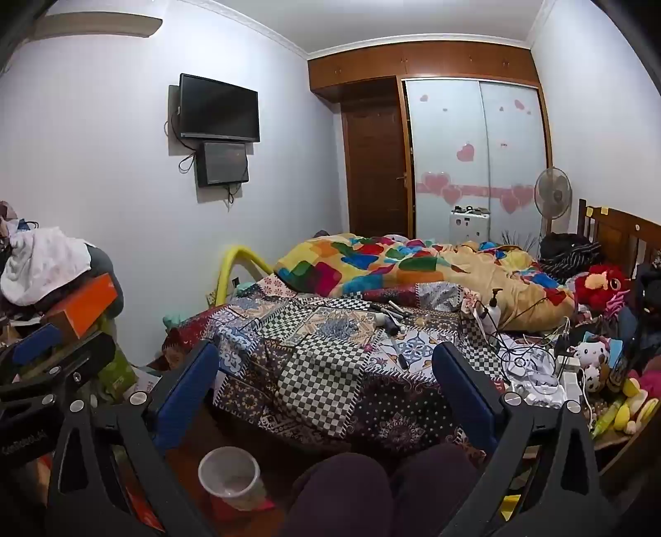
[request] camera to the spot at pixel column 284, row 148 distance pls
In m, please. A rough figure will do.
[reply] 2.1 m
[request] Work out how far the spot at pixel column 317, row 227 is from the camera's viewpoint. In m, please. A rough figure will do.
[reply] 2.9 m
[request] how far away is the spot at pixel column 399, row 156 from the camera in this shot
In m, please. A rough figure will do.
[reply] 2.8 m
